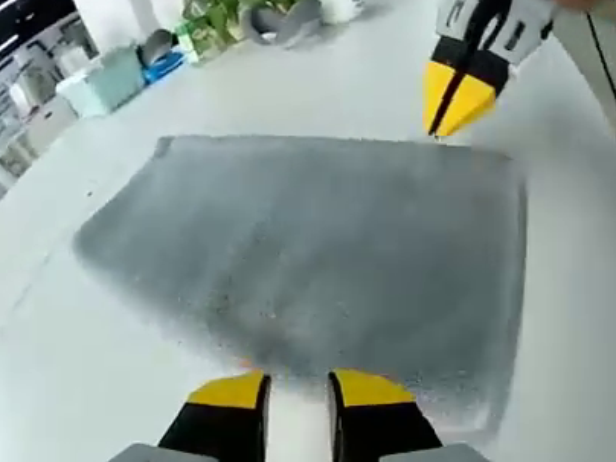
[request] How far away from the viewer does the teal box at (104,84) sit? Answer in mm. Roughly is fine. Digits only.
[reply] 574
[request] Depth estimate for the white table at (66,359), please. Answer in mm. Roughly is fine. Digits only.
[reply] 199
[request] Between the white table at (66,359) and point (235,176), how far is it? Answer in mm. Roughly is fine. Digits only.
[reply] 223
